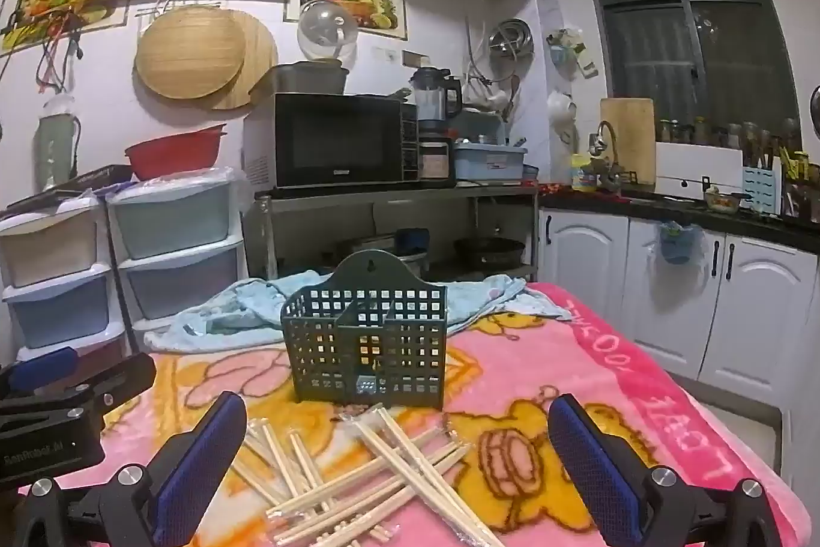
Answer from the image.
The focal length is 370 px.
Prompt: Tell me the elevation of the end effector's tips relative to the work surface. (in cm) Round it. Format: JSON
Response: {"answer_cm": 17}

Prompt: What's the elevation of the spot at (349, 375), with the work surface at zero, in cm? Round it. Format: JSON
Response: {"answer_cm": 4}

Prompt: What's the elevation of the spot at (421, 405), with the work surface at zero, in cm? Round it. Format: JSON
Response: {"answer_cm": 0}

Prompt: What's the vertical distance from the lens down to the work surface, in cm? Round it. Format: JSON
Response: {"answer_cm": 24}

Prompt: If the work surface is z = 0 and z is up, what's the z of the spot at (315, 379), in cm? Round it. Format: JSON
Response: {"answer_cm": 3}

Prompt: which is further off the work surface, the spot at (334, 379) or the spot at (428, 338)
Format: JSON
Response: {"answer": "spot at (428, 338)"}

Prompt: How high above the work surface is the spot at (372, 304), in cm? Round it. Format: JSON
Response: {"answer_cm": 10}

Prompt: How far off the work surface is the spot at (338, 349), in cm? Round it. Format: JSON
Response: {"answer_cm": 7}

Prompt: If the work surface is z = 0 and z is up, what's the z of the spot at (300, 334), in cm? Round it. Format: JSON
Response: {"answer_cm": 9}

